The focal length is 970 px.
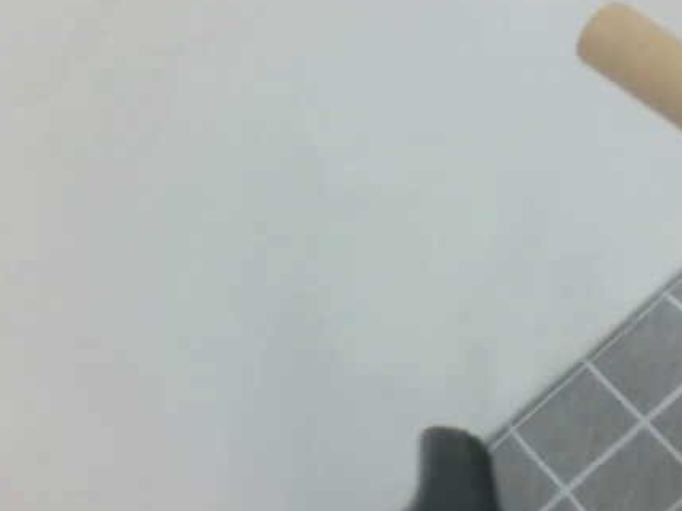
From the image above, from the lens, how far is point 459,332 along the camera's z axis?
1.571ft

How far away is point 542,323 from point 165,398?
7.60 inches

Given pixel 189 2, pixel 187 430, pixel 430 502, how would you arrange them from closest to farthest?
pixel 430 502
pixel 189 2
pixel 187 430

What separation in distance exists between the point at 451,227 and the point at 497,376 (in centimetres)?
10.0

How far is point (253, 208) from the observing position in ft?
1.309

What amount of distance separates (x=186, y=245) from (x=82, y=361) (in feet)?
0.223

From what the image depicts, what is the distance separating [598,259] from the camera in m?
0.483

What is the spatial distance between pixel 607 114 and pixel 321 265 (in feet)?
0.480

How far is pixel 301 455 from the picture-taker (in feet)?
1.590

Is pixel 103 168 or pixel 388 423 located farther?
pixel 388 423

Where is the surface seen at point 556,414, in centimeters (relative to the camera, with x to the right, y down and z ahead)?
(11.3, 8.3, 50.5)

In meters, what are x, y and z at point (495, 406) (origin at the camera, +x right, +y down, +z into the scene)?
(0.082, 0.080, 0.514)

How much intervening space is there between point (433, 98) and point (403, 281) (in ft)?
0.298

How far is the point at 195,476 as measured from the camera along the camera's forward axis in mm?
467

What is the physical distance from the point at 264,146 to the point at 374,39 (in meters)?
0.060

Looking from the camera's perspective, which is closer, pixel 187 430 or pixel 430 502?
pixel 430 502

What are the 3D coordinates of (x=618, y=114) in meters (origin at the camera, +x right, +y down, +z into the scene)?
(0.126, -0.064, 0.444)

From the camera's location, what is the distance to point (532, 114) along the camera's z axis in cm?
42.6

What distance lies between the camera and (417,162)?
16.46 inches

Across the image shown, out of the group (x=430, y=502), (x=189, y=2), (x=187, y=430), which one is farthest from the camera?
(x=187, y=430)

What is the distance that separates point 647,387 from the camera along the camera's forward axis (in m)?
0.481

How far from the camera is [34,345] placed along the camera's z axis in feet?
1.293

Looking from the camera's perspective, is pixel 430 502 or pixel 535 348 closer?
pixel 430 502
